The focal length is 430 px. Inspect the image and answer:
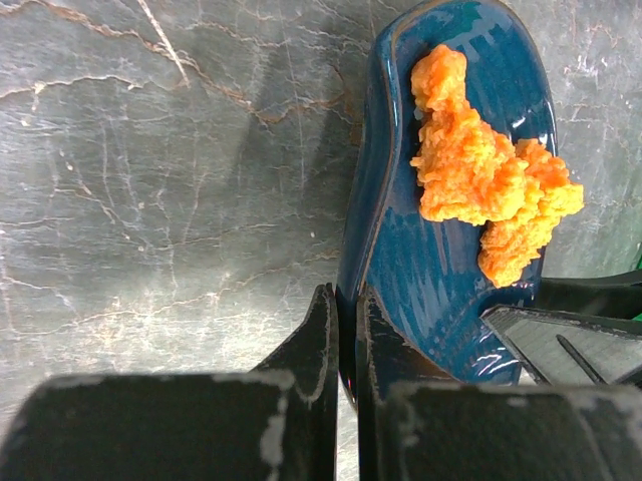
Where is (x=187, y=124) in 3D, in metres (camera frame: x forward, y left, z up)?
(0.143, 0.043, 0.038)

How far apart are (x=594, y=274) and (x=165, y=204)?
1.251 ft

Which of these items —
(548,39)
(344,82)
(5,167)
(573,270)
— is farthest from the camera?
(573,270)

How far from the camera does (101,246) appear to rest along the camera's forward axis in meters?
0.14

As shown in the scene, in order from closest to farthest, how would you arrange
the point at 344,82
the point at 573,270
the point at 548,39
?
the point at 344,82 < the point at 548,39 < the point at 573,270

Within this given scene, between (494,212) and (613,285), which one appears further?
(613,285)

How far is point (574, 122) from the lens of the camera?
0.900ft

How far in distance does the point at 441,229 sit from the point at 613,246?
0.29 m

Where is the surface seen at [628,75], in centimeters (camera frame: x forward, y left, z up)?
(29.7, -22.5, 12.1)

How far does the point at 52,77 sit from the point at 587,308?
268mm

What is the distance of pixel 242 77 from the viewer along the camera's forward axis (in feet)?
0.48

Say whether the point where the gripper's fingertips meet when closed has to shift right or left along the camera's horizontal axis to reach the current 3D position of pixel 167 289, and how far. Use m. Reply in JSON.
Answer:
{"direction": "left", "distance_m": 0.064}

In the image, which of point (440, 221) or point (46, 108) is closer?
point (46, 108)

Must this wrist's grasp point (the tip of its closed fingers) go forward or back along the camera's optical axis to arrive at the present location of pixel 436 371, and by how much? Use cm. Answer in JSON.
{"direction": "back", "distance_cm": 7.3}

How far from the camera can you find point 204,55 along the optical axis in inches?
5.48

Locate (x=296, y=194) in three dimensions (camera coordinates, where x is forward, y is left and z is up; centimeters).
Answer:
(17.4, 0.9, 1.8)

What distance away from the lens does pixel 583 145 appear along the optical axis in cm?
29.1

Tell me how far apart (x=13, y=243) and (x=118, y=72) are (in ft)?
0.19

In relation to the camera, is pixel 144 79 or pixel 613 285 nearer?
pixel 144 79

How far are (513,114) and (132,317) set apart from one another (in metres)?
0.17

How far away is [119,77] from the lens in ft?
0.42

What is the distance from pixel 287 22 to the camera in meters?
0.15

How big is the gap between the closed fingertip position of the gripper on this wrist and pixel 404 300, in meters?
0.04

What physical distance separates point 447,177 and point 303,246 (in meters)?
0.07

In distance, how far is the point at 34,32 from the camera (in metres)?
0.12

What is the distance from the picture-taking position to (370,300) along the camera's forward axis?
0.12m

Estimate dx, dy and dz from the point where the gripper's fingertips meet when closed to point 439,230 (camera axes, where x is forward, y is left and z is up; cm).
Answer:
(3.7, -4.2, 2.4)
